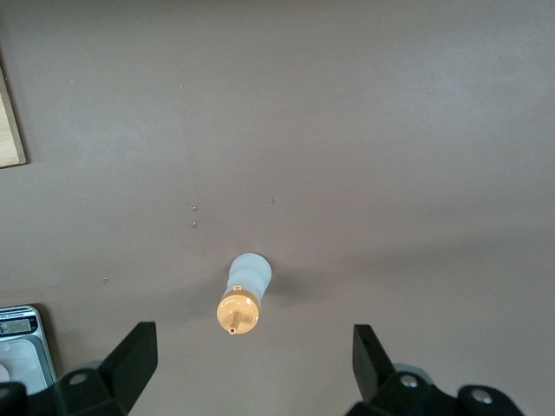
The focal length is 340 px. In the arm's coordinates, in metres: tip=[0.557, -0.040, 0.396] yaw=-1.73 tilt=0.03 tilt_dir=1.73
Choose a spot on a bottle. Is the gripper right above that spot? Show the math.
Bottle: pixel (250, 277)
Where the gripper would land: (278, 214)
Error right in the picture ≈ -0.039 m
Error up in the picture ≈ -0.076 m
Picture right, in the arm's axes = (cos(yaw), sin(yaw)) = (cos(-1.73), sin(-1.73)) = (-0.159, -0.987)
Picture up, in the arm's axes = (-sin(yaw), cos(yaw)) = (0.987, -0.159)
Move = error right × picture right + error up × picture up = -0.039 × (-0.159, -0.987) + (-0.076) × (0.987, -0.159) = (-0.069, 0.051) m
Goal = tip + move = (0.557, -0.040) + (-0.069, 0.051) = (0.488, 0.011) m
Length of the move = √((-0.069)² + 0.051²) = 0.086 m
Lined up (within 0.02 m)? 0.086 ≥ 0.02, so no
